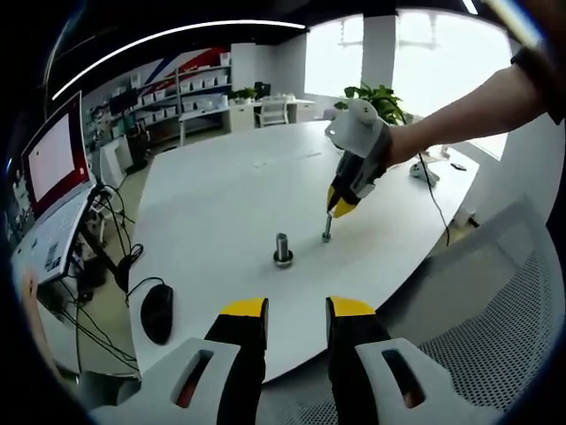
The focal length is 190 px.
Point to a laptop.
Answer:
[53,168]

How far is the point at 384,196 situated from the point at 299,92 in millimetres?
4159

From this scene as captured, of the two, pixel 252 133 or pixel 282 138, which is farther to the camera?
pixel 252 133

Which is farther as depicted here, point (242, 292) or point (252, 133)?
point (252, 133)

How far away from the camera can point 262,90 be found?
3.06 m

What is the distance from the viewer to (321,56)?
2.73m

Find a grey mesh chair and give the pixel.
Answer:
(495, 328)

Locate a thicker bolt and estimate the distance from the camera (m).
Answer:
[283,250], 0.320 m

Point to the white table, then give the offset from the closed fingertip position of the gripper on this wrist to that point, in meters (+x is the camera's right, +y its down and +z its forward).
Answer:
(220, 186), offset (-0.224, -0.139, 0.447)

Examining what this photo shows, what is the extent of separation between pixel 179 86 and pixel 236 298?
476.5 centimetres

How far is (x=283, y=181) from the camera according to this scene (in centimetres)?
59.3

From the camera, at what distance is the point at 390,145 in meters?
0.26

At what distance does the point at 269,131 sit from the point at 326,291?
1124 mm

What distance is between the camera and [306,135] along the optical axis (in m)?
1.07

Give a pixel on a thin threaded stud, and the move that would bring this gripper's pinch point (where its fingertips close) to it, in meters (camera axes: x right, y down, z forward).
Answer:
[327, 230], offset (0.081, -0.015, 0.260)

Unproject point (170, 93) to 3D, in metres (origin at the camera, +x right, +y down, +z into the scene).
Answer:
(-2.773, -2.769, 2.933)

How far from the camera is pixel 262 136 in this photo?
1048 millimetres

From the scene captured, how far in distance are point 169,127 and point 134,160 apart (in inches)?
50.43

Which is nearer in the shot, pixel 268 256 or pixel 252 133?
pixel 268 256

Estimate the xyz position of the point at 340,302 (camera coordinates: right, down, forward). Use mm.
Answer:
(28, 50, 94)

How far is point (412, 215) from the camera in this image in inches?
18.10

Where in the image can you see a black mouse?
(157, 310)

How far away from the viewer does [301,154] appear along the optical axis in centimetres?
80.1
